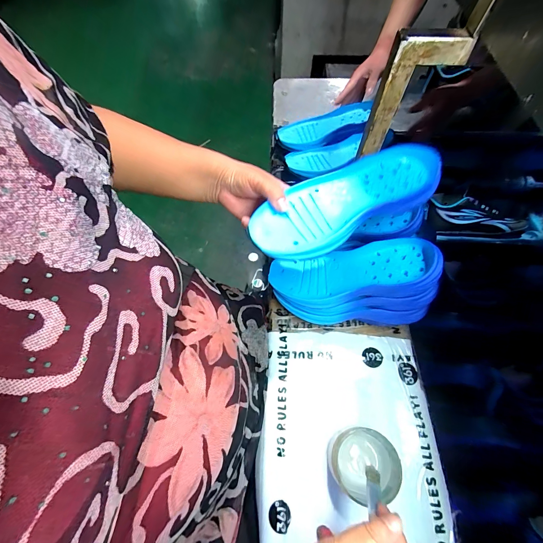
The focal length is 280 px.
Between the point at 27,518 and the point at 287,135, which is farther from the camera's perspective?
the point at 287,135

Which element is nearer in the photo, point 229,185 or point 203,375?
point 203,375

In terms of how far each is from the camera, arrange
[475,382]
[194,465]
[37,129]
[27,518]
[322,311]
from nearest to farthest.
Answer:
[27,518]
[37,129]
[194,465]
[322,311]
[475,382]

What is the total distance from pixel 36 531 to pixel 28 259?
14.1 cm

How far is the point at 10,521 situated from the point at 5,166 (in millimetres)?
179

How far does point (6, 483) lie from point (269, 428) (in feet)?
1.067

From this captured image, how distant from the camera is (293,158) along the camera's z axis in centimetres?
62.6

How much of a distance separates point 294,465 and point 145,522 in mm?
214

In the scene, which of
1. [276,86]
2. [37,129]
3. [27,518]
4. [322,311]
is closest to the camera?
[27,518]

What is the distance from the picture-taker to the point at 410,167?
346mm

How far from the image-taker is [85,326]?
17.0 cm

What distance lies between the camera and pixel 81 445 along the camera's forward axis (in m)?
0.162

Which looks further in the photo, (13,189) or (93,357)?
(93,357)

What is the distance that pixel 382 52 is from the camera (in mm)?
591

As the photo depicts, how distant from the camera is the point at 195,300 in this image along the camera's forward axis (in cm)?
33.3

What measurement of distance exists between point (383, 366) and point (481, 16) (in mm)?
446

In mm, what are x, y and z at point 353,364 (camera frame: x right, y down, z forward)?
(134, 151, 449)

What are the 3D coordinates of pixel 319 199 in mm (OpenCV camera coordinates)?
(60, -90, 345)

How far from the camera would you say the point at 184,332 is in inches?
11.63

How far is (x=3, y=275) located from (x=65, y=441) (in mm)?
98

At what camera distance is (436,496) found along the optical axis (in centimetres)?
37.0

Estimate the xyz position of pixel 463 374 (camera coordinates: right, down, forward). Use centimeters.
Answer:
(33.6, 18.0, 48.5)

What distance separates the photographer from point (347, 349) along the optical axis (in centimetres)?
46.1
